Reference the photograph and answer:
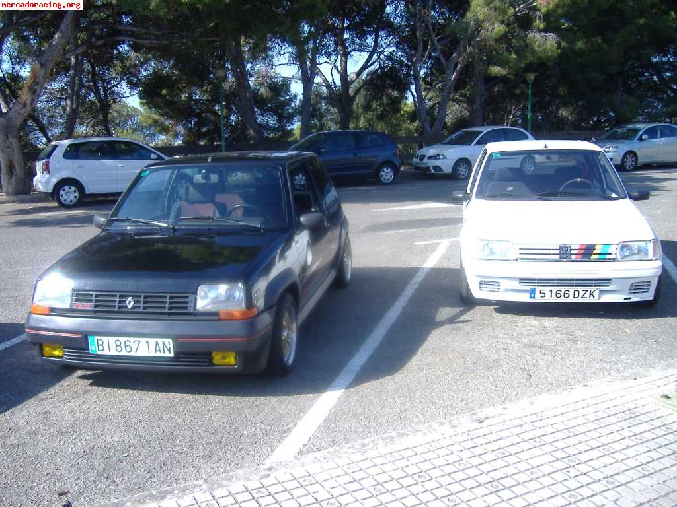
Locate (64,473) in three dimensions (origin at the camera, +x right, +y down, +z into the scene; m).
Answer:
(-1.52, 1.22, 3.65)

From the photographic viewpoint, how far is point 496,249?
618 cm

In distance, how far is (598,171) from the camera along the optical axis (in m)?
7.41

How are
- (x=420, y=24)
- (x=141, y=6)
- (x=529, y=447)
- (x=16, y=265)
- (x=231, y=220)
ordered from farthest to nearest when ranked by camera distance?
(x=420, y=24) > (x=141, y=6) > (x=16, y=265) > (x=231, y=220) > (x=529, y=447)

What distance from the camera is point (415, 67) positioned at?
2516cm

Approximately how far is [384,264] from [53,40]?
13207 mm

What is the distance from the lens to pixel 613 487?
335 centimetres

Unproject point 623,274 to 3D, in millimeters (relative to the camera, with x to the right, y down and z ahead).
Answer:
(2568, 193, 5922)

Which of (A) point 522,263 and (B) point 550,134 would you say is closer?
(A) point 522,263

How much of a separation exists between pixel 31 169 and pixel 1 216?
6.95 m

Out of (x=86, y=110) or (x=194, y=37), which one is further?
(x=86, y=110)

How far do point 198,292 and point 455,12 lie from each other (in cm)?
2541

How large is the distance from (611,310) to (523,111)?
89.4 feet

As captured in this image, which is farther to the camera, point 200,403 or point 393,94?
point 393,94

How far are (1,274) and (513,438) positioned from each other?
7169mm

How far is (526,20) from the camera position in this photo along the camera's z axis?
24688 mm

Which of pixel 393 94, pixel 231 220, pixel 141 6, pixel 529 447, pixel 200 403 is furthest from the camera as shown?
pixel 393 94

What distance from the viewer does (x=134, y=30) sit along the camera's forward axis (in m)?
18.5

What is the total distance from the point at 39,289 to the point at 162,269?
0.91 metres

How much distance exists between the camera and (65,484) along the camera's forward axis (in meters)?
3.53

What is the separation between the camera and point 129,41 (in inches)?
803

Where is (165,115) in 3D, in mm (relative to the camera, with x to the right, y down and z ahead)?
(-7042, -5614, 26797)

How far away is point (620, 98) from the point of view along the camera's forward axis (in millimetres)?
28828
